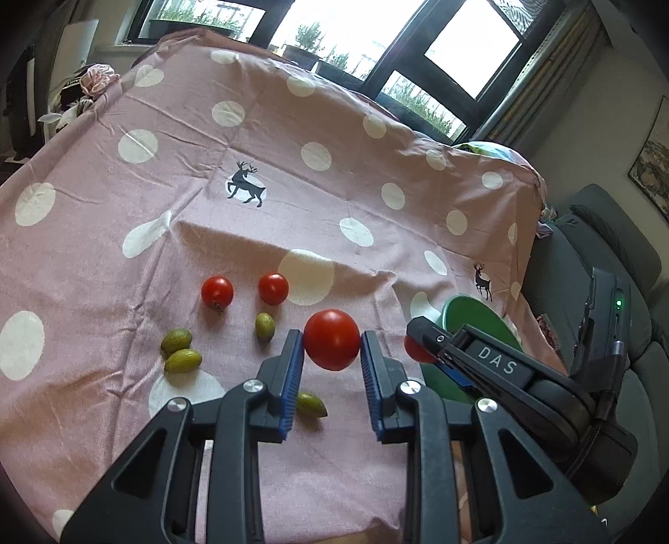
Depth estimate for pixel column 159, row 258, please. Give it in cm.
about 19.1 cm
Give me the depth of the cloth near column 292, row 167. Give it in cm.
about 43.4 cm
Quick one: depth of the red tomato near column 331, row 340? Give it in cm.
about 10.9 cm
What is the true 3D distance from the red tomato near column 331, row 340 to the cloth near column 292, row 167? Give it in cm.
about 40.0 cm
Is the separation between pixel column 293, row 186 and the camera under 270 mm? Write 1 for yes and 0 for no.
0
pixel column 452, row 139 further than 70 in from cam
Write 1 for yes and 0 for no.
0
